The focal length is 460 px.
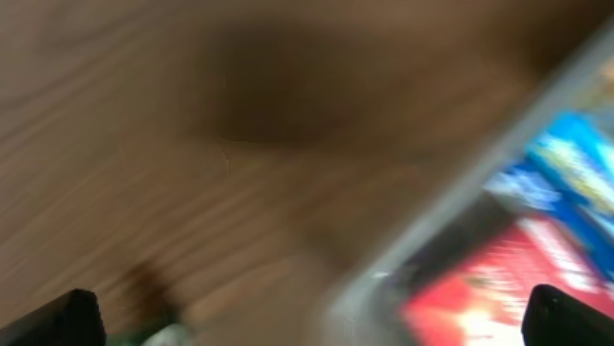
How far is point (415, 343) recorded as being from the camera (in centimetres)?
26.6

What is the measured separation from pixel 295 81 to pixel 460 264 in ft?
0.494

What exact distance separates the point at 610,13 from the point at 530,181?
111 mm

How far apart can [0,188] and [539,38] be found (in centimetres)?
38.7

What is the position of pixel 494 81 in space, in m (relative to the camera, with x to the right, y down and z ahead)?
(0.111, -0.055, 0.271)

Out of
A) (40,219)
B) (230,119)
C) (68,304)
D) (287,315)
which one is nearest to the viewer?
(68,304)

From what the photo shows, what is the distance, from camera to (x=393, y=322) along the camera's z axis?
270 mm

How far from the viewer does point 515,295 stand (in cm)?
22.5

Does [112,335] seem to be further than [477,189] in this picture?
Yes

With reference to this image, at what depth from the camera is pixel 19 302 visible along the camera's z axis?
0.328 metres

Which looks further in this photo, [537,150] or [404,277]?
[404,277]

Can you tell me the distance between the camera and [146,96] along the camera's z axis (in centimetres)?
32.2

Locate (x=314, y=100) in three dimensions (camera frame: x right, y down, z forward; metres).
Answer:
(0.004, -0.047, 0.294)

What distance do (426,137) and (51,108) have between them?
0.897 feet

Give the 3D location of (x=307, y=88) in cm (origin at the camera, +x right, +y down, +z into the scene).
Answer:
(0.0, -5.5, 29.6)

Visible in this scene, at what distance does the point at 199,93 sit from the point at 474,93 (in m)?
0.179

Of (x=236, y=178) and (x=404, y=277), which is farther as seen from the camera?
(x=236, y=178)

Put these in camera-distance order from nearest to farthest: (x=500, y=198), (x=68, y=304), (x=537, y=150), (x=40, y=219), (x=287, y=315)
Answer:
(x=68, y=304), (x=537, y=150), (x=500, y=198), (x=287, y=315), (x=40, y=219)

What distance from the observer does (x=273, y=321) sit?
0.939 ft

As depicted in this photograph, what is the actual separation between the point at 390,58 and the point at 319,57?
0.045m

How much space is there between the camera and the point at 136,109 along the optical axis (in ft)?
1.060

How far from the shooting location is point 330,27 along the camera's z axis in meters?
0.297

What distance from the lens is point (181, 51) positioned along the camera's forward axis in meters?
0.319
